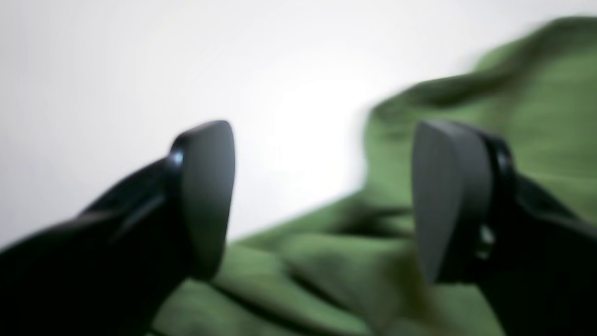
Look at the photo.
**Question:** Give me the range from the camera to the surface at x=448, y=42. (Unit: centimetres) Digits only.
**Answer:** 22.9

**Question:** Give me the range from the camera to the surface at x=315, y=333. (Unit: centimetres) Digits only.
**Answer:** 17.9

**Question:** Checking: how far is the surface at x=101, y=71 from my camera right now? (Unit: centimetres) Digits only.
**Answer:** 27.2

